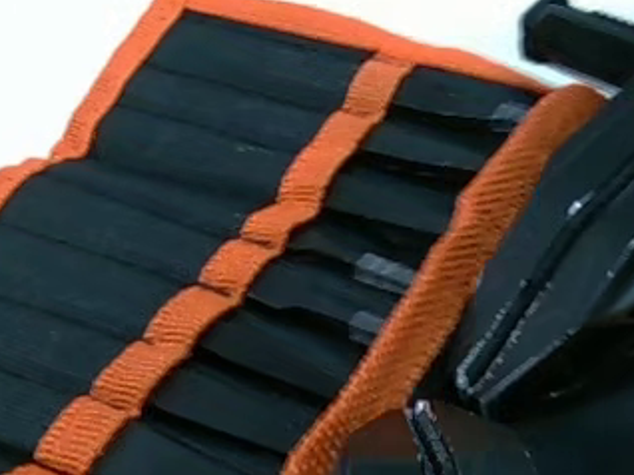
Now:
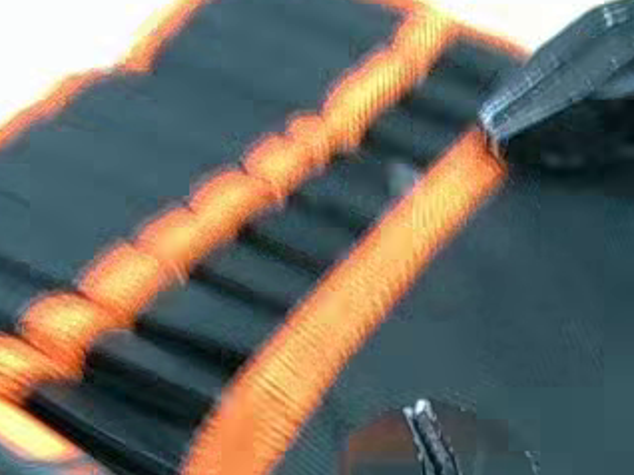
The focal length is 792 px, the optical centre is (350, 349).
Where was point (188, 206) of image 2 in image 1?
[147, 339]
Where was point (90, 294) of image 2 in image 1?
[47, 465]
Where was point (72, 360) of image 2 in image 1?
out of view
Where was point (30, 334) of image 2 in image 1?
out of view
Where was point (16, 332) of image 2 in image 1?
out of view
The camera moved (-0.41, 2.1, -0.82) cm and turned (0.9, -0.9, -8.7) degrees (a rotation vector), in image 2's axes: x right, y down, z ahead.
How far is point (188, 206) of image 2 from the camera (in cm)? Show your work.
Same point in image 1: (147, 339)
Lens distortion: small
Corrected for the turn = (147, 339) rotated by (-0.9, 0.9, 8.7) degrees = (163, 322)
Parallax in y = 322 - 206 = 116 px
Pixels from centre = 322 - 349 = -27 px
Depth = (focal length · move down - pixels from centre · move ahead) / parallax = (792 · 2.1 - (-27) · (-0.82)) / 116 = (1663.2 - 22.14) / 116 = 1641.06 / 116 = 14.1 cm
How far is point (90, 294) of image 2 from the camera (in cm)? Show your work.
Same point in image 1: (47, 465)
Lens distortion: small
Corrected for the turn = (47, 465) rotated by (-0.9, 0.9, 8.7) degrees = (46, 431)
Parallax in y = 431 - 294 = 137 px
Pixels from centre = 431 - 349 = 82 px
Depth = (focal length · move down - pixels from centre · move ahead) / parallax = (792 · 2.1 - 82 · (-0.82)) / 137 = (1663.2 - (-67.24)) / 137 = 1730.44 / 137 = 12.6 cm
